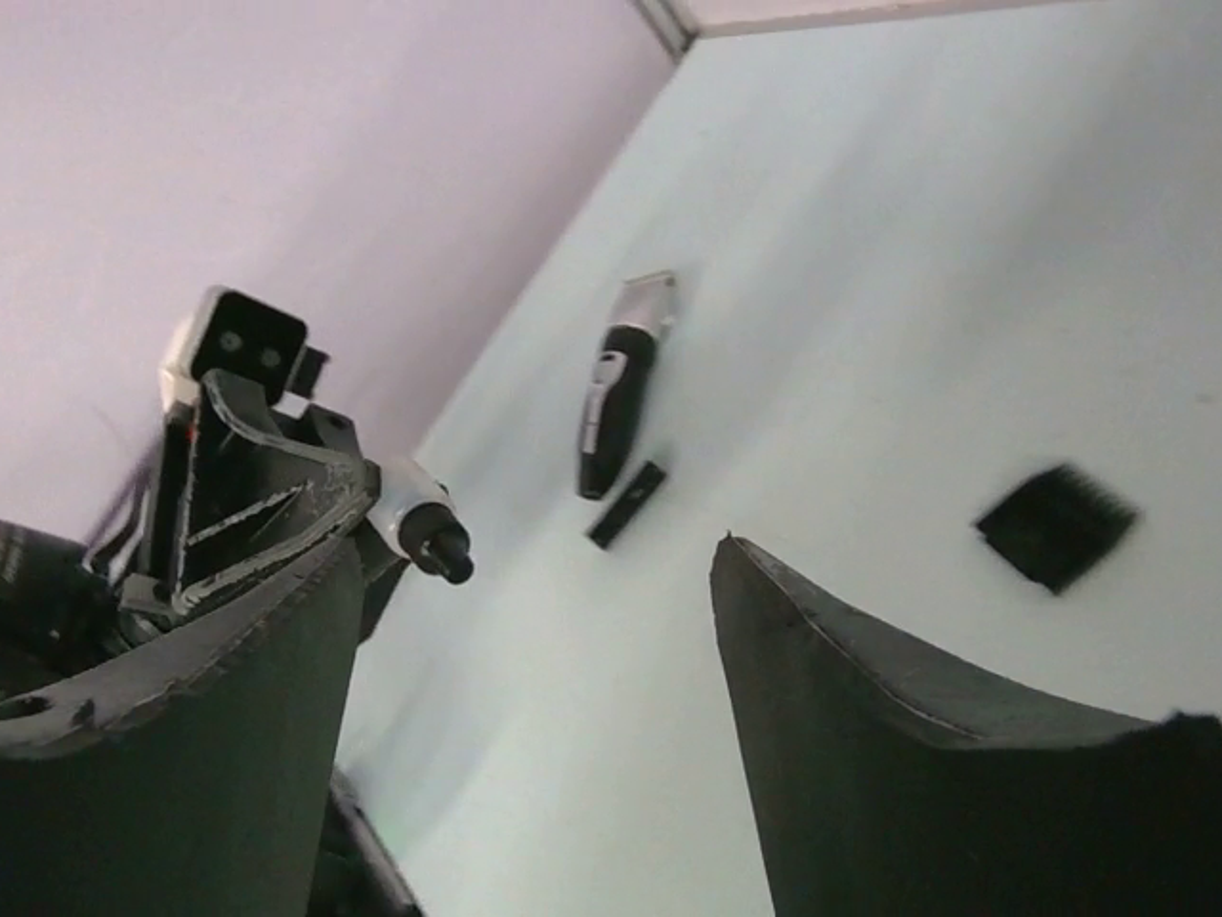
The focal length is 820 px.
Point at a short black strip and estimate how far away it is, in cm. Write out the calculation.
Position in the image: (625, 507)
Edge pixels: (595, 544), (658, 467)
Span in the image = sqrt((658 - 595)^2 + (544 - 467)^2) = 99 px
Physical span ≈ 6.5 cm
Depth = focal length * physical span / span in the image = 820 * 6.5 / 99 = 53.8 cm
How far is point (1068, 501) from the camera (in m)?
0.37
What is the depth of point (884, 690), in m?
0.08
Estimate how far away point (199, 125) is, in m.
0.63
